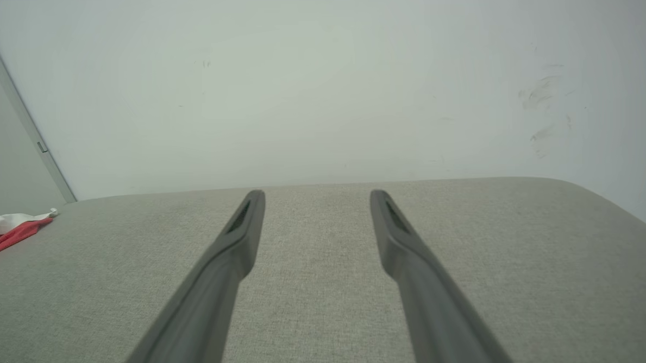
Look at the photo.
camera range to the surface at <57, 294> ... 11.7 in.
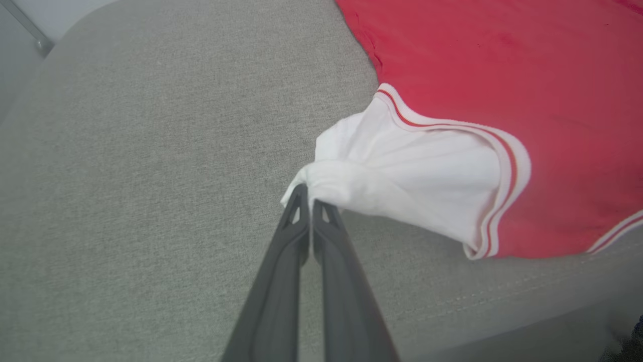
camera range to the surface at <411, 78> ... 7.4 in.
